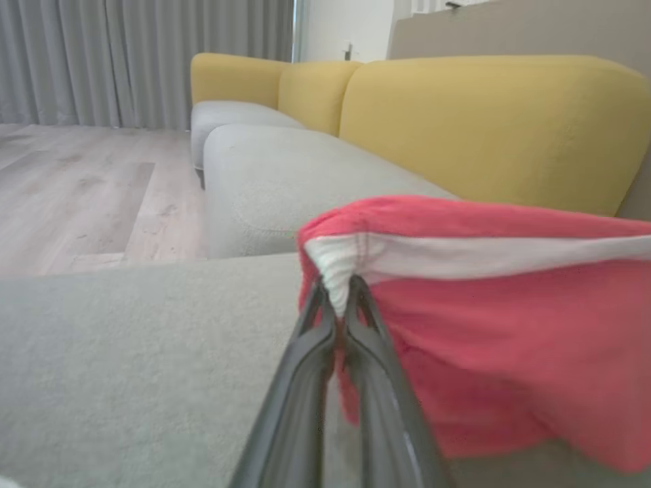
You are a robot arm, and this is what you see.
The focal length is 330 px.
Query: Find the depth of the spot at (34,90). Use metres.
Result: roughly 2.724 m
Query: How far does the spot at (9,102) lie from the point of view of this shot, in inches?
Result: roughly 105.7 in
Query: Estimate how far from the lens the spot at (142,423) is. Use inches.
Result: roughly 6.7 in
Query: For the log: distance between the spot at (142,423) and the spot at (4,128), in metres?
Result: roughly 3.476 m
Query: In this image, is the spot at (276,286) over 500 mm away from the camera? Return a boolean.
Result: false
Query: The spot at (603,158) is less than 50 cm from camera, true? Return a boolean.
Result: false
